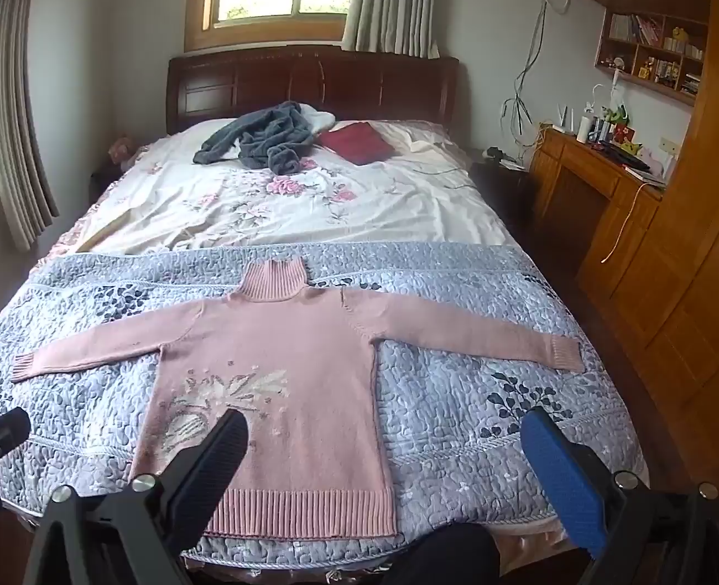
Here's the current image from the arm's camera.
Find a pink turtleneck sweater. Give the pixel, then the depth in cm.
(285, 346), 66.3 cm

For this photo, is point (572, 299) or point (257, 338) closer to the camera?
Point (257, 338).

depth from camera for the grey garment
142.1 cm.

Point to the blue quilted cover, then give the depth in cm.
(467, 379), 60.1 cm

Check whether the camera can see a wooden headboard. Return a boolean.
True

